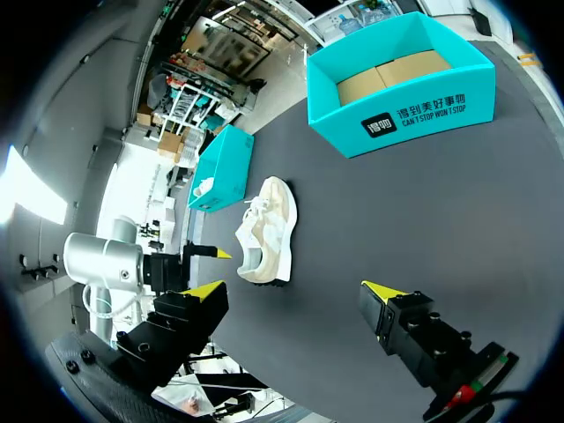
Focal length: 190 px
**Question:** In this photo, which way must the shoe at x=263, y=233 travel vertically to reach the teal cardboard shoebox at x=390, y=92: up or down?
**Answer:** Up.

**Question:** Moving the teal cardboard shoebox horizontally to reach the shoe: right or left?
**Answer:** Left.

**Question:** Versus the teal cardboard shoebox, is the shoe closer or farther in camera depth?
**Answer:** Farther.

